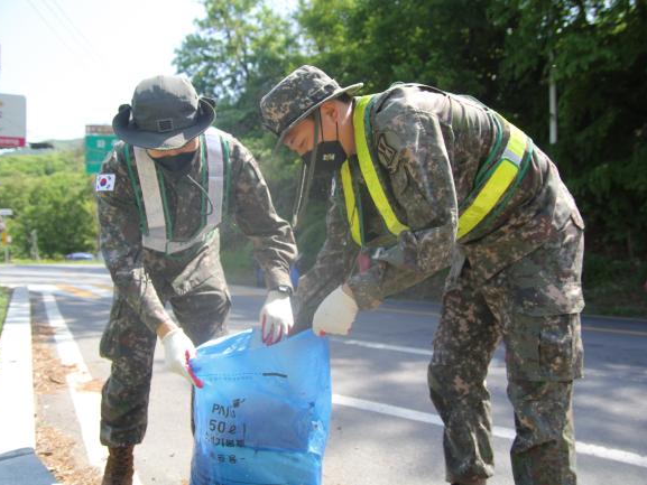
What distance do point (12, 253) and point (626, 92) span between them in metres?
78.5

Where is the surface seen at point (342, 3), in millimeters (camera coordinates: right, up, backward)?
(572, 7195, -17373)

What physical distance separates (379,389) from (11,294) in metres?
8.45

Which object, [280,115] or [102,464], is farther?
[102,464]

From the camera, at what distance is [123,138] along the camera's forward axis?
6.90 ft

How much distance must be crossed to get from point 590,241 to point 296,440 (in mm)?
11640

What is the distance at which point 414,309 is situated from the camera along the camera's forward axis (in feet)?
31.4

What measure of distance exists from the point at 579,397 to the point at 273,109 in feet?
10.9

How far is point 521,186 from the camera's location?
1898 millimetres

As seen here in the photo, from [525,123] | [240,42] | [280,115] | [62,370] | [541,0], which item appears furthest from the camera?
[240,42]

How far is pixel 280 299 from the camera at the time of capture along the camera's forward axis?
7.14 ft

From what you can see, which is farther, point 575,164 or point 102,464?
point 575,164

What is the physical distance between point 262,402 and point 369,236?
69 centimetres

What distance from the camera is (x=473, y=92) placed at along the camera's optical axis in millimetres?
12068

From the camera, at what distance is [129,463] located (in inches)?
93.7

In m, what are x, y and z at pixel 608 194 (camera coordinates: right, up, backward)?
(5.00, 0.85, -10.22)

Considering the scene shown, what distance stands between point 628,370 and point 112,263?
4499mm

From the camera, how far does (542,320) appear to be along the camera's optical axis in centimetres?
185

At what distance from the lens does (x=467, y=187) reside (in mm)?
1908

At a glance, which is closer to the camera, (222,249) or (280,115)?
(280,115)

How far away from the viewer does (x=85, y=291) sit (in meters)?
12.2

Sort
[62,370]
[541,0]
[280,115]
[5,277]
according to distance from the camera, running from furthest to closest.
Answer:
1. [5,277]
2. [541,0]
3. [62,370]
4. [280,115]

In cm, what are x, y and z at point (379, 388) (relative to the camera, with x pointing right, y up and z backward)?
(42, -109, -430)
